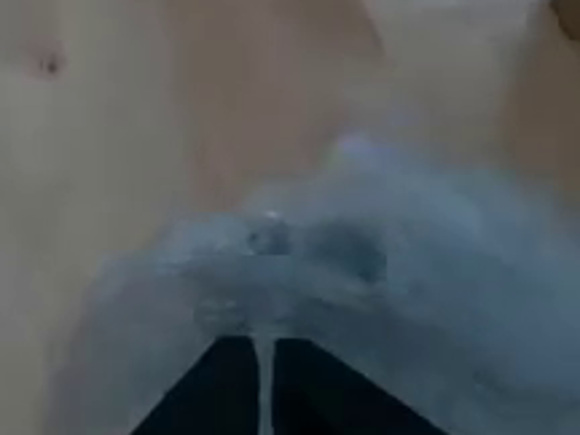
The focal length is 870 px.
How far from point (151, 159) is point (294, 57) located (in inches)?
3.28

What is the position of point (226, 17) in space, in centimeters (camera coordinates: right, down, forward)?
(-2.9, -8.7, 38.2)

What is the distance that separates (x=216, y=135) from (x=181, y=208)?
0.039 meters

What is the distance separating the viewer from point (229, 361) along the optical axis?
0.096 metres

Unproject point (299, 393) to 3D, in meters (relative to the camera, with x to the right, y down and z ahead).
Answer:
(0.001, 0.018, 0.089)

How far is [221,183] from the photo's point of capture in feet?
1.048

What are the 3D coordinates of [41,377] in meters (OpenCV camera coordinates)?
(-0.077, 0.049, 0.260)

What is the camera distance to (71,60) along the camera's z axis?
354 mm

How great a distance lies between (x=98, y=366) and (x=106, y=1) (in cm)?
18.6

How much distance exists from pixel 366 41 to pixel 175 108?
0.301 ft

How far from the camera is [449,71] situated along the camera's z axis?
37.4 centimetres

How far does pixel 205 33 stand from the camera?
37.4 cm

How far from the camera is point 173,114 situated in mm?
341

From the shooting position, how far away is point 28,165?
31.5 centimetres

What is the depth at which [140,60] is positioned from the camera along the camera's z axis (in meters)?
0.358

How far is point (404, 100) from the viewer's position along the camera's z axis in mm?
359
